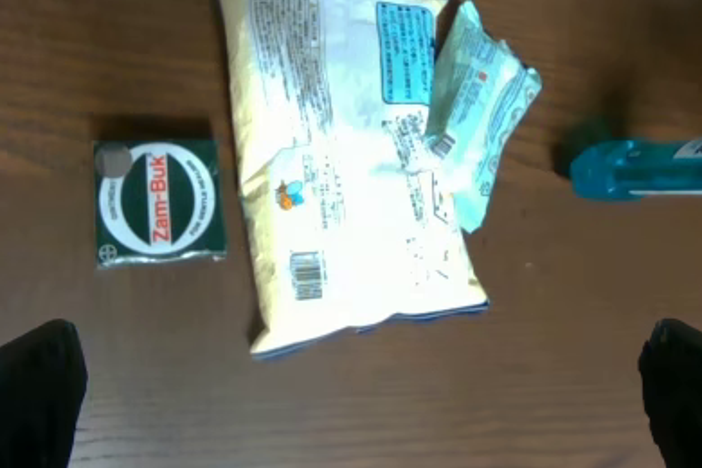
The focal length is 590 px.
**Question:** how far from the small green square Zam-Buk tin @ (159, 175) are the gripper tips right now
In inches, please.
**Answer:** 8.8 inches.

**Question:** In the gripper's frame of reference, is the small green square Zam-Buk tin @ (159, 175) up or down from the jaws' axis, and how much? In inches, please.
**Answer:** Down 2.7 inches.

